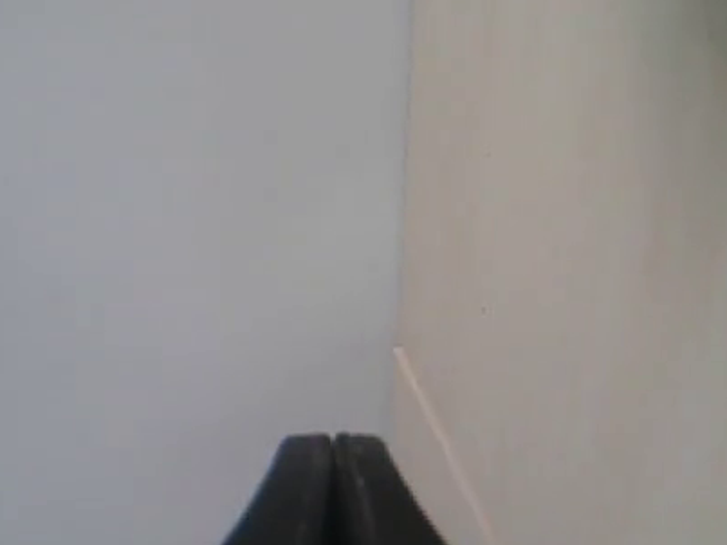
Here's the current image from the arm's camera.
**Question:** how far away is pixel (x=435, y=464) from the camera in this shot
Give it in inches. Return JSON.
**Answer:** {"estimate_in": 26.5}

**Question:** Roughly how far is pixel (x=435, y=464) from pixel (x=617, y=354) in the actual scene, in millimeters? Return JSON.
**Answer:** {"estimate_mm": 305}

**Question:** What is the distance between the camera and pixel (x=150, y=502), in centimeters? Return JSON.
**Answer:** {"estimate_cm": 73.5}

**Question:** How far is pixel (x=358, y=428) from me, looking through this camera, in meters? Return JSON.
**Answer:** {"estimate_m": 0.780}

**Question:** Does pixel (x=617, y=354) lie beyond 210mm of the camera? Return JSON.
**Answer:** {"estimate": true}

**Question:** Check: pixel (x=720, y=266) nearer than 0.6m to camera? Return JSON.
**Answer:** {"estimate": true}

